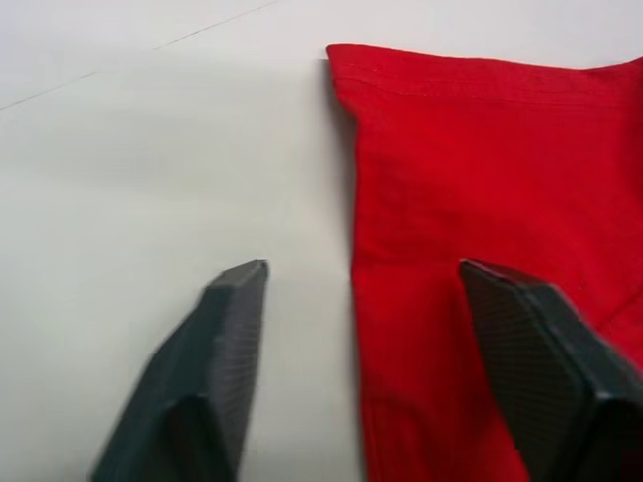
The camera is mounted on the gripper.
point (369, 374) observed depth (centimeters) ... 8.9
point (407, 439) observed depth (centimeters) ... 8.1
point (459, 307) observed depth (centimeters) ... 9.4
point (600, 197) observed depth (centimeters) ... 13.1
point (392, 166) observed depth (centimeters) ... 10.5
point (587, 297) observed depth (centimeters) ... 10.0
